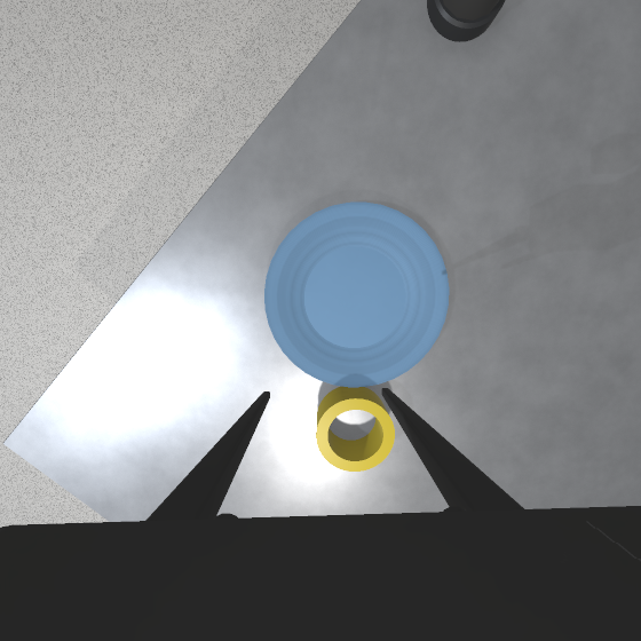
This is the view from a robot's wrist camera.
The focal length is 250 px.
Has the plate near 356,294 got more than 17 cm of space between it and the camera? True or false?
true
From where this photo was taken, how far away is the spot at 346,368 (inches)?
about 14.5 in
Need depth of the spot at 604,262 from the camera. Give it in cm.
about 35.9 cm
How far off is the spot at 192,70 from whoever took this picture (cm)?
about 88.8 cm
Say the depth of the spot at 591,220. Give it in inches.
about 13.8 in
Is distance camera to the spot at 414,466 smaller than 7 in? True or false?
false
